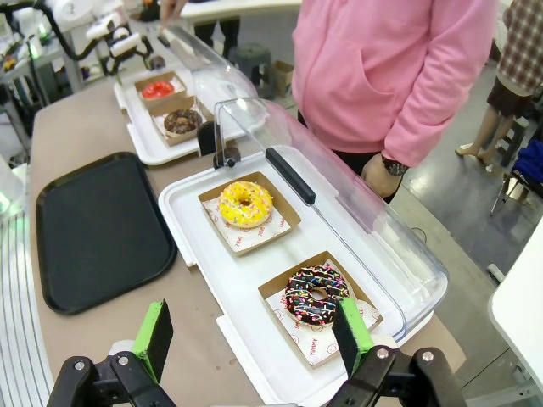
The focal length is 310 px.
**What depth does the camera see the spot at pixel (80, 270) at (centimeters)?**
46.5

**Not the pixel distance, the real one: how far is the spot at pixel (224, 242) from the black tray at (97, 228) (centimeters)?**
25.3

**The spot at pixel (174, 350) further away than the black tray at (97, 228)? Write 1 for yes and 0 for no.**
0

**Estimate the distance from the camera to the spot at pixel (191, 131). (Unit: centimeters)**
67.4

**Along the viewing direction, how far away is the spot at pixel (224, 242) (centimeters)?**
51.4

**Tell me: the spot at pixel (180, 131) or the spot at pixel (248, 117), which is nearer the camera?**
spot at pixel (248, 117)

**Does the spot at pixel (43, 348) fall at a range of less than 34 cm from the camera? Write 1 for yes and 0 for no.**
0

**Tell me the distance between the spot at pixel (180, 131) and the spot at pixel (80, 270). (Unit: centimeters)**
38.0

